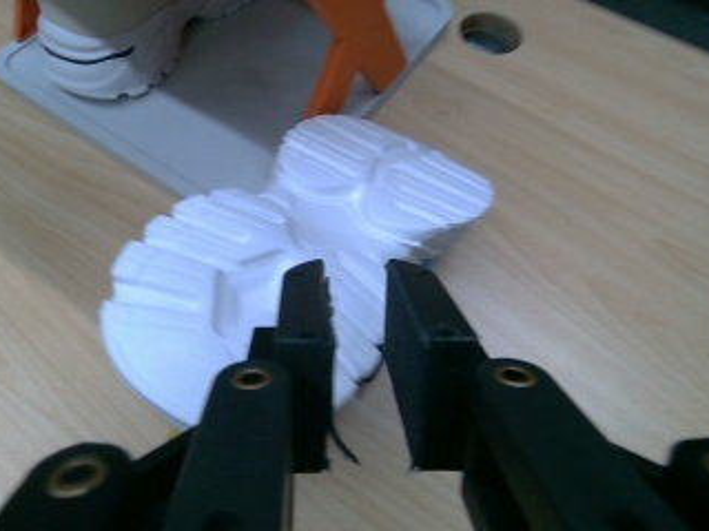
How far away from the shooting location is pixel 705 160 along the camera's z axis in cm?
34.5

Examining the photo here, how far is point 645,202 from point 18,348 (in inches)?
15.04

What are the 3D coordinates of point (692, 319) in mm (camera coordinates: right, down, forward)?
(191, 31, 288)

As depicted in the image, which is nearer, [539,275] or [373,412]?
[373,412]

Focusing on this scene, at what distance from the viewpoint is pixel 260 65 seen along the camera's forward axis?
341mm

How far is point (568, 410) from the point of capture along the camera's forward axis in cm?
6.5

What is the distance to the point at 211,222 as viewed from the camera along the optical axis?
6.34 inches

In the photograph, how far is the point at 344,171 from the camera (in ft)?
0.70

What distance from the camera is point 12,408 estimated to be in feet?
0.74

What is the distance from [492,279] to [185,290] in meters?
0.20

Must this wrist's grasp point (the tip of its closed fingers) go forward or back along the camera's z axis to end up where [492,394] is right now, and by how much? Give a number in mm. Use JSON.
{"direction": "back", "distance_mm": 45}

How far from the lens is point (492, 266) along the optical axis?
291mm

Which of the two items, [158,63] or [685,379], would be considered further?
[158,63]

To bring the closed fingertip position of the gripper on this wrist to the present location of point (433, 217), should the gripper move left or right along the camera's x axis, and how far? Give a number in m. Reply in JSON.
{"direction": "right", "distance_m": 0.032}

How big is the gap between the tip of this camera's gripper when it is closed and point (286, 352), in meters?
0.04

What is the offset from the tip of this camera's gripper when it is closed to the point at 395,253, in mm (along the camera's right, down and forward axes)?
(16, -11, 81)

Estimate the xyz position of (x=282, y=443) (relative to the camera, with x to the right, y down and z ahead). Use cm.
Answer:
(-0.9, 2.1, 5.7)

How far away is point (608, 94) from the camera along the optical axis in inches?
14.42

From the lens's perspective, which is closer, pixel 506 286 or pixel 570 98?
pixel 506 286

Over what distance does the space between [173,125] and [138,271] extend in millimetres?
200

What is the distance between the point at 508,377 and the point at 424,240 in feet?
0.42

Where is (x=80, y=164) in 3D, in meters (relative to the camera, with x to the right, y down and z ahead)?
(-0.175, -0.065, 0.295)

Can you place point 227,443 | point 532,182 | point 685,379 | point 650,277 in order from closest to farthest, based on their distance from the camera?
point 227,443
point 685,379
point 650,277
point 532,182

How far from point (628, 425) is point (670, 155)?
0.20 metres

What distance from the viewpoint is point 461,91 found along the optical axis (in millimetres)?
354

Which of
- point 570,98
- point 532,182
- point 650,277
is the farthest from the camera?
point 570,98

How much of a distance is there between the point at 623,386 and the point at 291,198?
0.665 ft
